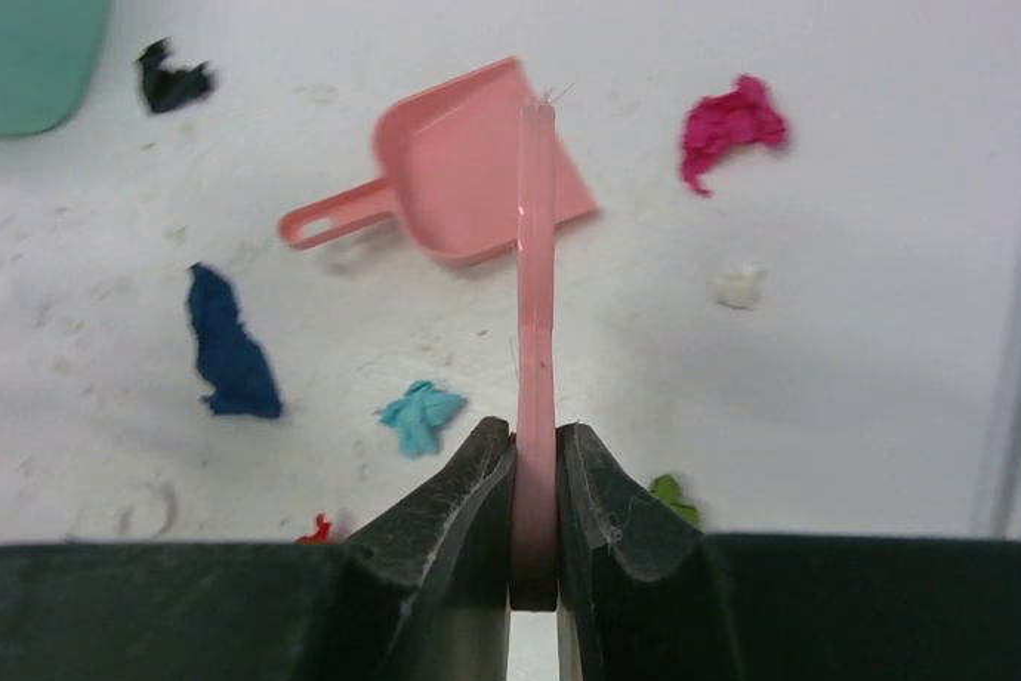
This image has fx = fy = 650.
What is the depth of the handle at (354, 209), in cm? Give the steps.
Real size: about 8.0 cm
Edge pixels: (282, 236), (393, 195)
Apparent size = sqrt((393 - 282)^2 + (236 - 195)^2) = 118 px
Distance = focal length * real size / apparent size = 650 * 8.0 / 118 = 44.1 cm
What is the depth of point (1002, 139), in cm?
40.3
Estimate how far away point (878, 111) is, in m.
0.423
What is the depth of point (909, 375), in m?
0.380
